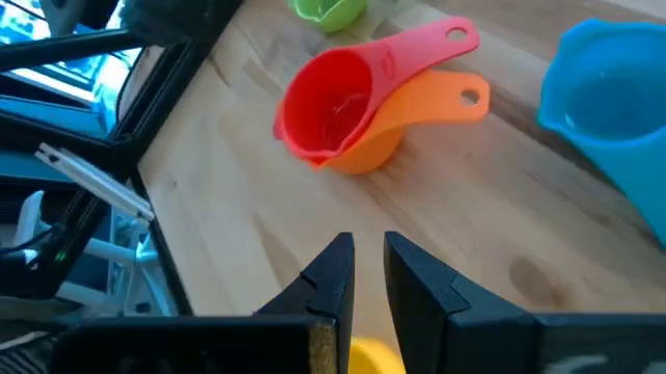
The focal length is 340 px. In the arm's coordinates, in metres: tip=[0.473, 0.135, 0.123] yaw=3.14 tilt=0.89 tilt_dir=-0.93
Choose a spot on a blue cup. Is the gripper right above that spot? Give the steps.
Blue cup: at (602, 108)
Spot straight below the gripper: (480, 269)
Error right in the picture ≈ 0.076 m
Error up in the picture ≈ 0.081 m
Picture right, in the arm's axes = (cos(yaw), sin(yaw)) = (cos(3.14), sin(3.14)) = (-1.000, 0.002)
Picture up, in the arm's axes = (-sin(yaw), cos(yaw)) = (-0.002, -1.000)
Move = error right · picture right + error up · picture up = 0.076 · (-1.000, 0.002) + 0.081 · (-0.002, -1.000) = (-0.076, -0.081) m
Target = tip + move = (0.473, 0.135) + (-0.076, -0.081) = (0.397, 0.054) m
Length of the move = √((-0.076)² + (-0.081)²) = 0.111 m
Lined up (within 0.02 m)? 0.111 ≥ 0.02, so no
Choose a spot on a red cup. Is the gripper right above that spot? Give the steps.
Red cup: at (340, 87)
Spot straight below the gripper: (480, 269)
Error right in the picture ≈ -0.076 m
Error up in the picture ≈ 0.137 m
Picture right, in the arm's axes = (cos(yaw), sin(yaw)) = (cos(3.14), sin(3.14)) = (-1.000, 0.002)
Picture up, in the arm's axes = (-sin(yaw), cos(yaw)) = (-0.002, -1.000)
Move = error right · picture right + error up · picture up = -0.076 · (-1.000, 0.002) + 0.137 · (-0.002, -1.000) = (0.076, -0.137) m
Target = tip + move = (0.473, 0.135) + (0.076, -0.137) = (0.549, -0.002) m
Length of the move = √(0.076² + (-0.137)²) = 0.157 m
Lined up (within 0.02 m)? 0.157 ≥ 0.02, so no
